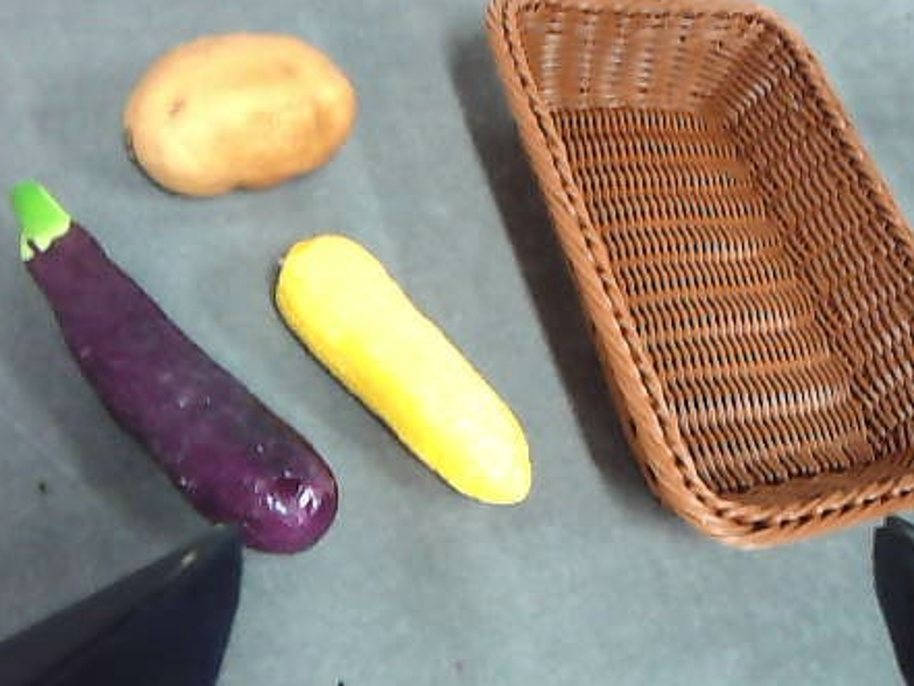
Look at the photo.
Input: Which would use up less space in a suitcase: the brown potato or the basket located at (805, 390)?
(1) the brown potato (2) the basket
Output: (1)
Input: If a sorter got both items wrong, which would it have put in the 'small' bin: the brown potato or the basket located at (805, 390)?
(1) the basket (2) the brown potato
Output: (1)
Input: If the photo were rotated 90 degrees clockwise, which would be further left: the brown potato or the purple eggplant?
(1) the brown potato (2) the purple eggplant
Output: (2)
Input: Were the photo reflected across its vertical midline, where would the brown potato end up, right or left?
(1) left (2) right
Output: (2)
